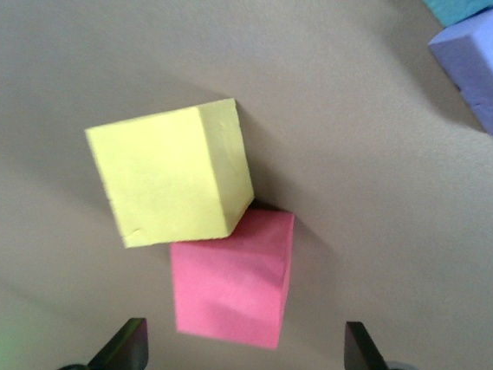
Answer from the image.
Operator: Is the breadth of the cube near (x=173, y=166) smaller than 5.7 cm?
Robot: No.
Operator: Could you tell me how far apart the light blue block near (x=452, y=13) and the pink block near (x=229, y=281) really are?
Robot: About 16.3 cm.
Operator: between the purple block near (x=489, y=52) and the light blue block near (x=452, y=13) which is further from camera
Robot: The light blue block.
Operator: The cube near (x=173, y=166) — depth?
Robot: About 15.5 cm.
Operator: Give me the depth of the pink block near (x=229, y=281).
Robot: About 17.2 cm.
